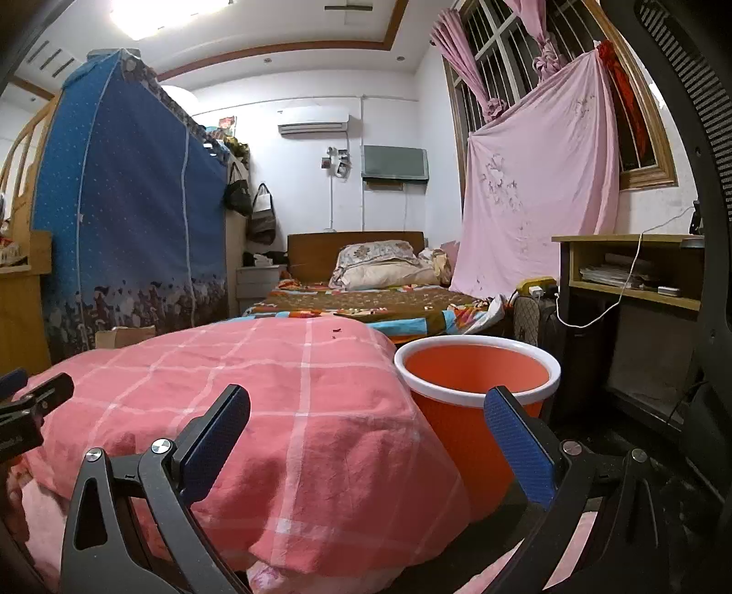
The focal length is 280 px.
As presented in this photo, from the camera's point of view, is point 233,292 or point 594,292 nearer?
point 594,292

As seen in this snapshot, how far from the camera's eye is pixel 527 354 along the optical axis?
0.453 meters

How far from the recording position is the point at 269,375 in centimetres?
27.9

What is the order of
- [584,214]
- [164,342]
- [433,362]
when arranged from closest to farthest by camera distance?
[164,342], [433,362], [584,214]

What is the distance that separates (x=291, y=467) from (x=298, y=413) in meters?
0.068

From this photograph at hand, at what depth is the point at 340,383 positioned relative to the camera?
0.281m

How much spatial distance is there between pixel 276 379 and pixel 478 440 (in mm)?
254

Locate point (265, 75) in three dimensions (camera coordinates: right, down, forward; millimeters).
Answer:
(-1230, -2884, 2493)

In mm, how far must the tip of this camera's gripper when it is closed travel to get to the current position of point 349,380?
161

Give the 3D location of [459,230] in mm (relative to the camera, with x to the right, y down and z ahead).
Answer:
(804, -620, 2204)

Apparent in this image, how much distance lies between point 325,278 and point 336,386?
2594 mm

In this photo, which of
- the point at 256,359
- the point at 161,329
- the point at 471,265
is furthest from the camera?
the point at 471,265

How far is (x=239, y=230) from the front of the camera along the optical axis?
2490mm

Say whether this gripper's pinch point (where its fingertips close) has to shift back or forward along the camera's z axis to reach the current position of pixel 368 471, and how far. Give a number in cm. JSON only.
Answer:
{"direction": "forward", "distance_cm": 3.7}

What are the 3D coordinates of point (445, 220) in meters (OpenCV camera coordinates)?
(0.771, -0.787, 2.472)

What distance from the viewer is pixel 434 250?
8.501 feet

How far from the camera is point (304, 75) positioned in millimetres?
2552

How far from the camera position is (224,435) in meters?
0.085

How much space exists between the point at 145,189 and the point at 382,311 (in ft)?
4.211

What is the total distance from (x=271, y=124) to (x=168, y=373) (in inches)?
129.49

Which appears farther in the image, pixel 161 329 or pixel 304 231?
pixel 304 231

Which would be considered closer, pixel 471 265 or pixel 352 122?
pixel 471 265

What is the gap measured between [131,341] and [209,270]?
4.642 ft

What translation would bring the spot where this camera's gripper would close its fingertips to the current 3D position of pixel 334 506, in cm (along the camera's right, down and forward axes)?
(-1.8, 8.1, 0.4)

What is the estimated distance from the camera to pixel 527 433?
7.3cm

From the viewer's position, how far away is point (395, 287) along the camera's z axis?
2.305 meters

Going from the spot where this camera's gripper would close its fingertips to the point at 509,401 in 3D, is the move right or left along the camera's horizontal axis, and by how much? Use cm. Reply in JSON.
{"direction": "right", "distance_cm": 5.4}
